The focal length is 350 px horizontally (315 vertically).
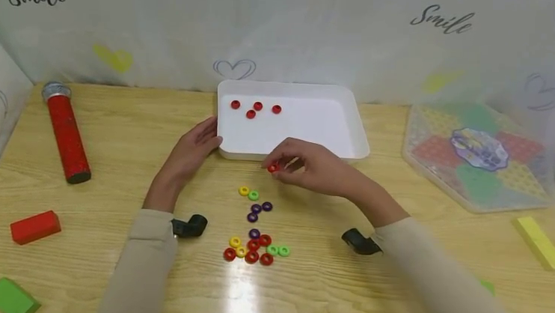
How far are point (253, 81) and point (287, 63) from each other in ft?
0.262

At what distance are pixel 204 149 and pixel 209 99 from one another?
7.48 inches

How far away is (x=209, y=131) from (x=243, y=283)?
0.275 m

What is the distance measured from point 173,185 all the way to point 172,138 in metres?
0.152

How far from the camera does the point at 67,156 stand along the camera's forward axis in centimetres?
51.9

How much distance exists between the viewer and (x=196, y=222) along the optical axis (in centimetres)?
51.8

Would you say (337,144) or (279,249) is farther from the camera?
(337,144)

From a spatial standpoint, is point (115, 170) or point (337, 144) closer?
point (115, 170)

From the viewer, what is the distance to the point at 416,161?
2.321ft

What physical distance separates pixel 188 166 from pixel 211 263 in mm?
162

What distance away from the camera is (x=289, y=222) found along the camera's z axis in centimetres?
58.8

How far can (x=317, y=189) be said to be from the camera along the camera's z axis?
0.501m

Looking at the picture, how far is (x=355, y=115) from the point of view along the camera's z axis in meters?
0.696

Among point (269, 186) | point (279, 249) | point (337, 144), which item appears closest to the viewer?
point (279, 249)

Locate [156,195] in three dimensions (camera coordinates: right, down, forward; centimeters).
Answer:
(-17.4, 6.4, 48.4)

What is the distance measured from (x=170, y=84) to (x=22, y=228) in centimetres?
38.5

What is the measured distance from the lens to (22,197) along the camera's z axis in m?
0.488

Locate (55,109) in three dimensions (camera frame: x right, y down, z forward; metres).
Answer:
(-0.392, -0.092, 0.552)

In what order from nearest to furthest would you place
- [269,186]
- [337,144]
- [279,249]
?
1. [279,249]
2. [269,186]
3. [337,144]

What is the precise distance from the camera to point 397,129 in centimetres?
76.4

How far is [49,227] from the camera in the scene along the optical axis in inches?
18.62

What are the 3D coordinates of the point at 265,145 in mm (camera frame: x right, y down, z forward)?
(-24, -24, 705)

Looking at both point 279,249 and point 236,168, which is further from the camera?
point 236,168
